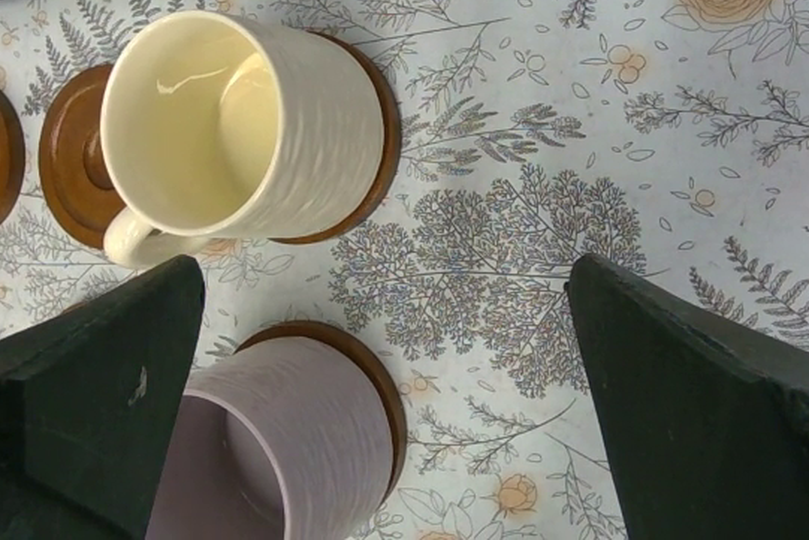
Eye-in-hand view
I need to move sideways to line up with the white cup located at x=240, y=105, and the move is 7.5 centimeters left.
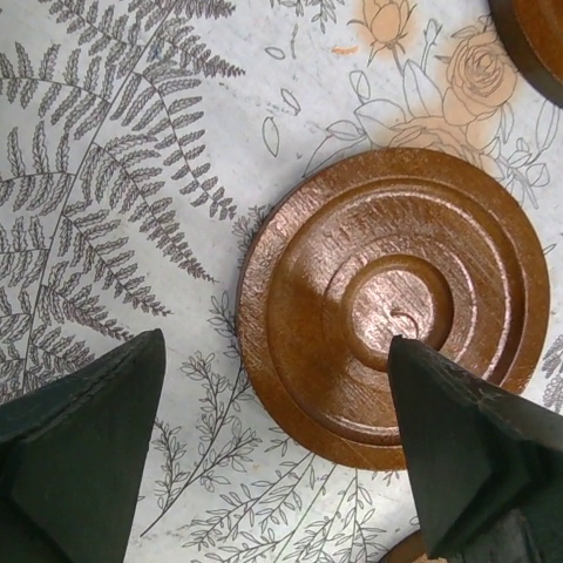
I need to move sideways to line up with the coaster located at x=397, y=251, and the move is 4.0 centimeters right.
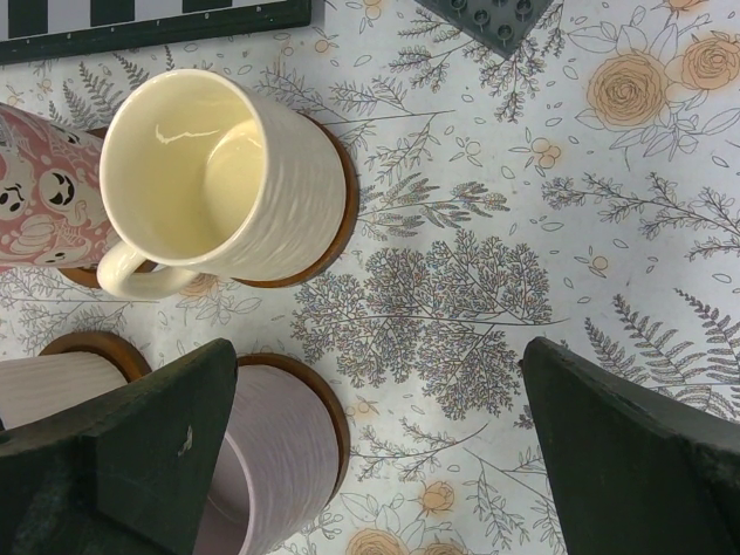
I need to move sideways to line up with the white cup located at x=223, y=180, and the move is 9.4 centimeters left.
